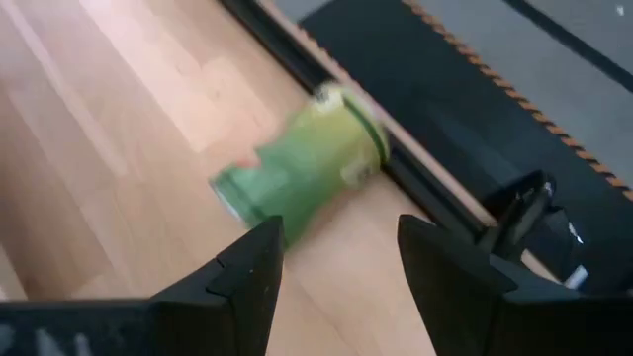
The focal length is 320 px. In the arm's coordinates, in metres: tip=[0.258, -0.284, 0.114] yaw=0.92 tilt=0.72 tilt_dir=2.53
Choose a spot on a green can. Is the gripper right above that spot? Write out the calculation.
Green can: pixel (302, 163)
Going straight down, the gripper lands at: (336, 263)
Offset right in the image: about -0.020 m
Offset up in the image: about 0.049 m
Image right, in the arm's axes = (cos(yaw), sin(yaw)) = (cos(0.92), sin(0.92)) = (0.606, 0.796)
Image up, in the arm's axes = (-sin(yaw), cos(yaw)) = (-0.796, 0.606)
Move = offset right * image right + offset up * image up = -0.020 * (0.606, 0.796) + 0.049 * (-0.796, 0.606) = (-0.051, 0.014) m
Goal = tip + move = (0.258, -0.284) + (-0.051, 0.014) = (0.207, -0.270) m
Length of the move = sqrt((-0.051)^2 + 0.014^2) = 0.053 m
Lined up (within 0.02 m)? 0.053 >= 0.02, so no
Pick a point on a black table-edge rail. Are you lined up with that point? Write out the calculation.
Black table-edge rail: pixel (435, 203)
Going straight down, the gripper lands at: (336, 263)
Offset right in the image: about 0.067 m
Offset up in the image: about 0.039 m
Image right, in the arm's axes = (cos(yaw), sin(yaw)) = (cos(0.92), sin(0.92)) = (0.606, 0.796)
Image up, in the arm's axes = (-sin(yaw), cos(yaw)) = (-0.796, 0.606)
Move = offset right * image right + offset up * image up = 0.067 * (0.606, 0.796) + 0.039 * (-0.796, 0.606) = (0.010, 0.077) m
Goal = tip + move = (0.258, -0.284) + (0.010, 0.077) = (0.268, -0.207) m
Length of the move = sqrt(0.010^2 + 0.077^2) = 0.078 m
Lined up (within 0.02 m)? 0.078 >= 0.02, so no
